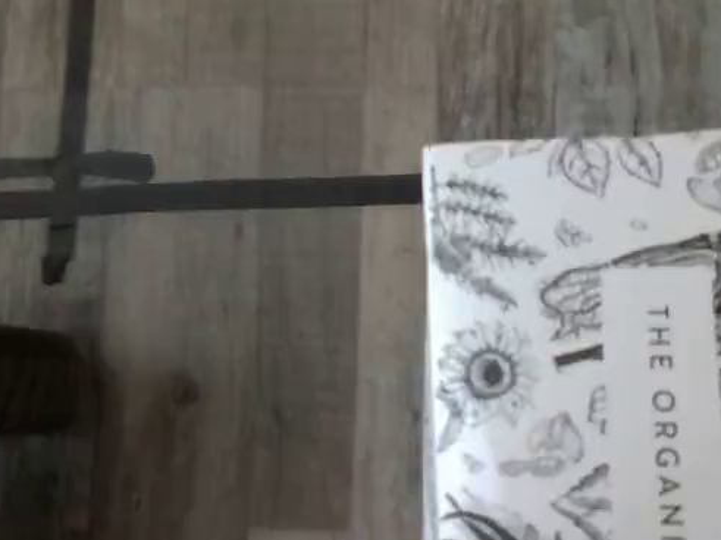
Prompt: Give me the depth of pixel (x=400, y=165).
(A) 0.328 m
(B) 0.551 m
Response: (B) 0.551 m

Prompt: Estimate the distance between the camera and pixel (x=301, y=87).
(A) 0.921 m
(B) 0.571 m
Response: (B) 0.571 m

Prompt: Tell me how far into the scene pixel (x=492, y=41) sits, measured from the camera.
(A) 0.550 m
(B) 0.348 m
Response: (A) 0.550 m

Prompt: Give me the range from the camera to pixel (x=119, y=339).
(A) 0.570 m
(B) 0.140 m
(C) 0.282 m
(D) 0.069 m
Response: (A) 0.570 m

